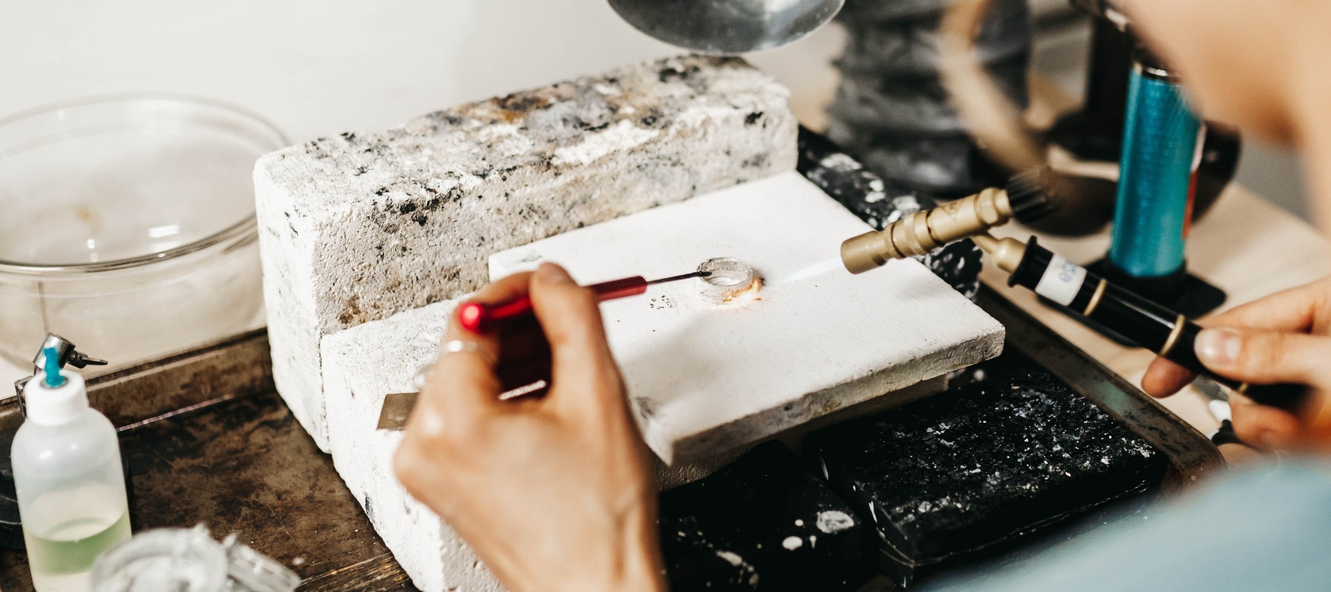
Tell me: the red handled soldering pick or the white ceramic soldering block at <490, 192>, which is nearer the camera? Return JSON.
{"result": "red handled soldering pick"}
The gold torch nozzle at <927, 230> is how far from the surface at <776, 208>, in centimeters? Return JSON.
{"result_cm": 12.4}
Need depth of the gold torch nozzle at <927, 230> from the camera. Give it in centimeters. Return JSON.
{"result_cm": 50.6}
